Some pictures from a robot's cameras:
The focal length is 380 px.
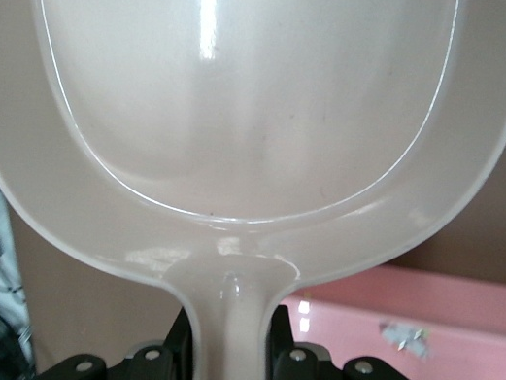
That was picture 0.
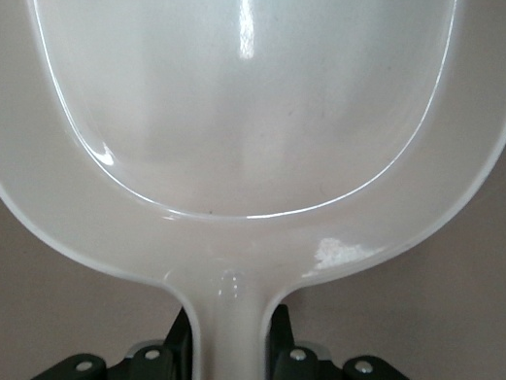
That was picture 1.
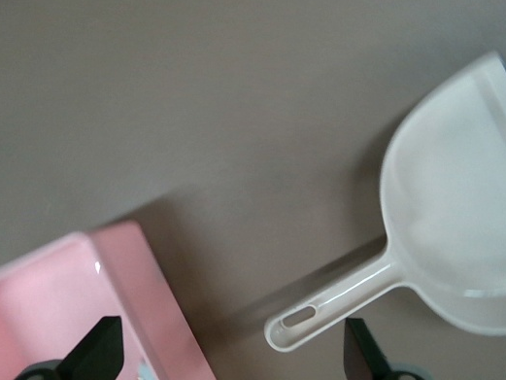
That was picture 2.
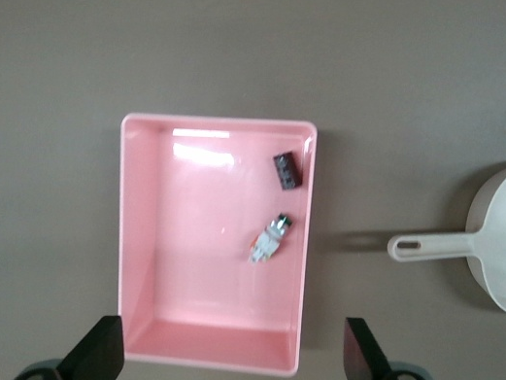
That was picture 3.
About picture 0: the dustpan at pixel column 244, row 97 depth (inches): 7.6
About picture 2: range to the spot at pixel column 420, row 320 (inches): 15.0
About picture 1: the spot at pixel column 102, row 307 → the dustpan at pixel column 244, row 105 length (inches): 6.0
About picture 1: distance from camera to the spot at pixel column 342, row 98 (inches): 7.3
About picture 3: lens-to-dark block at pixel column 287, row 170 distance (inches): 21.1
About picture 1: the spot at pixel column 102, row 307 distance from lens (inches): 9.1
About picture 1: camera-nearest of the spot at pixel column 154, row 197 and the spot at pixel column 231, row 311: spot at pixel column 231, row 311
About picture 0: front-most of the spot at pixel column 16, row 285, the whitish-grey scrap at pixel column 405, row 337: whitish-grey scrap at pixel column 405, row 337
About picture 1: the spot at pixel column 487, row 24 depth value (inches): 6.4
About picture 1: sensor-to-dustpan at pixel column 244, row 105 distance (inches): 7.5
